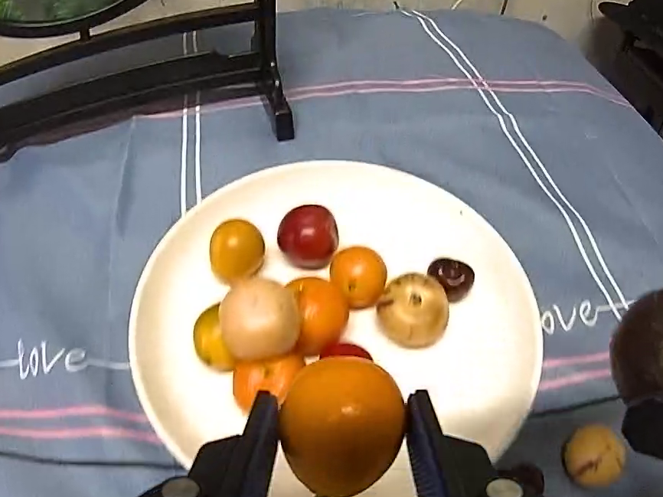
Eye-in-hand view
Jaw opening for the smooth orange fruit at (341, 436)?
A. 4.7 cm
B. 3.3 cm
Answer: B
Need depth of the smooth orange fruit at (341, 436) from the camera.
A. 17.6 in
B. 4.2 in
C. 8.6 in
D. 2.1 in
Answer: B
